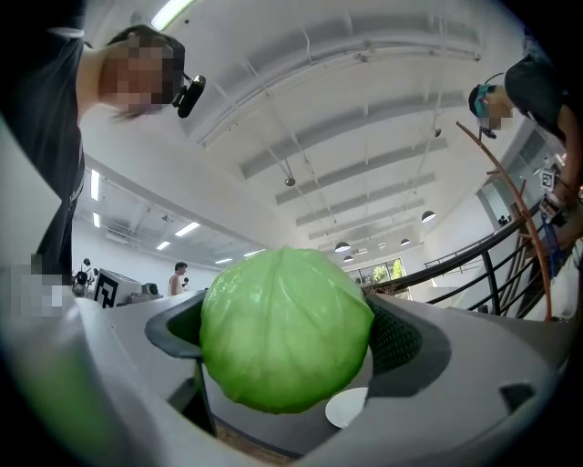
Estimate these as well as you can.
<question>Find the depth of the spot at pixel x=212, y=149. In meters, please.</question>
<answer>I'd estimate 2.175 m.</answer>
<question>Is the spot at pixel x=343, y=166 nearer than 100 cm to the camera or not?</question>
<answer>No</answer>
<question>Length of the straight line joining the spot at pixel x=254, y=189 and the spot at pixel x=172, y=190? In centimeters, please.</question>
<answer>202.9 cm or so.</answer>
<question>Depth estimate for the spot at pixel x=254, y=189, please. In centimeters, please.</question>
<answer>Roughly 333.8 cm.</answer>
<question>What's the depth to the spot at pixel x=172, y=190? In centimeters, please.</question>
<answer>About 149.4 cm.</answer>
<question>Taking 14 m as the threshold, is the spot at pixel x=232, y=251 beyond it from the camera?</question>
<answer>No</answer>
